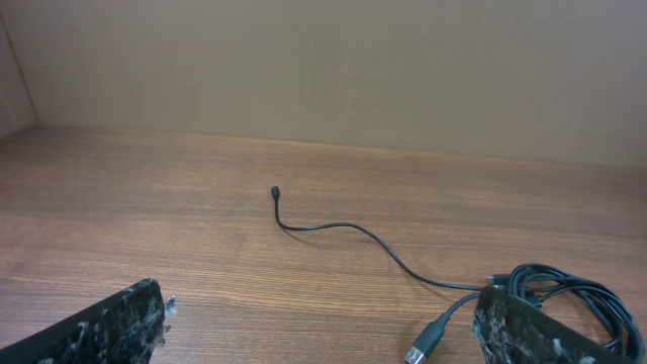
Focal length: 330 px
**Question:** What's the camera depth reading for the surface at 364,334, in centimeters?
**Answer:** Around 27.8 centimeters

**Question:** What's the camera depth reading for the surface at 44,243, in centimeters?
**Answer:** Around 34.2 centimeters

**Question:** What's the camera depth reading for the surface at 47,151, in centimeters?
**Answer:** Around 51.8 centimeters

